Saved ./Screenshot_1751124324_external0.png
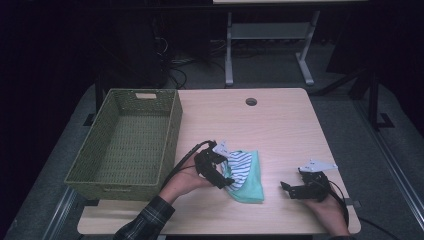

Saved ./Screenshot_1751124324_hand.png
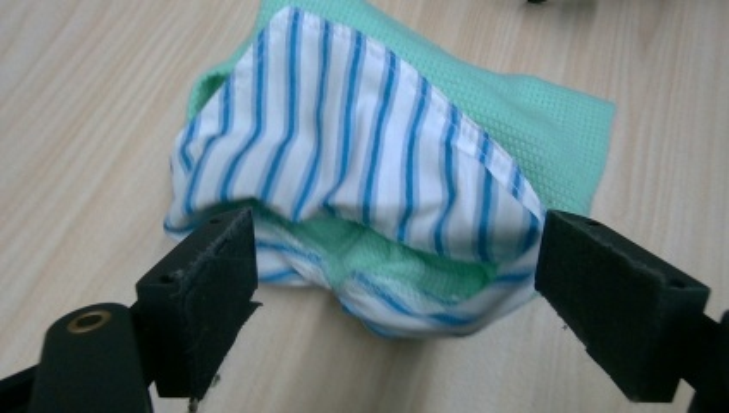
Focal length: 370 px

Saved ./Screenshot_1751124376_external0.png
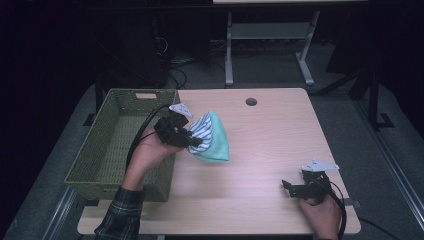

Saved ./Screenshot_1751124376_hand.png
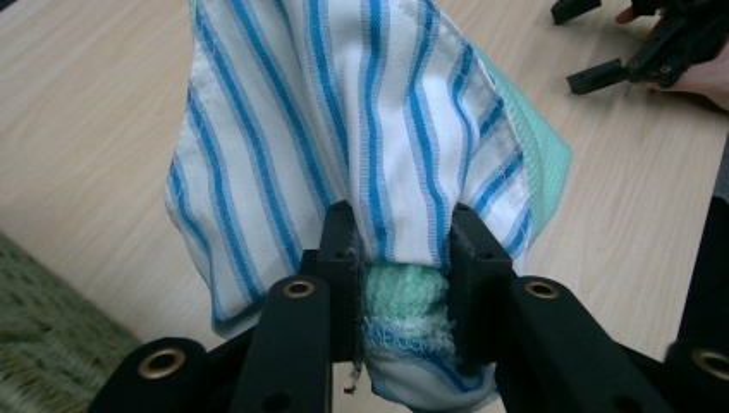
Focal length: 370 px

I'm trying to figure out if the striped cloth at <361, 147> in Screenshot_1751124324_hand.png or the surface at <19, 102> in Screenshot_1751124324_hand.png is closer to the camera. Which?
the striped cloth at <361, 147> in Screenshot_1751124324_hand.png
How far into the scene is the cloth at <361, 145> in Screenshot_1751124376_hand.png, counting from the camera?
about 8.9 cm
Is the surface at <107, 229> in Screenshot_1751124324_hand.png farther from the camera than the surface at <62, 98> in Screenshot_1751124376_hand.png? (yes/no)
no
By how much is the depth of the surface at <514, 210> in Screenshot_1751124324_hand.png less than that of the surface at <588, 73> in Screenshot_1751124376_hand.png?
20.9 cm
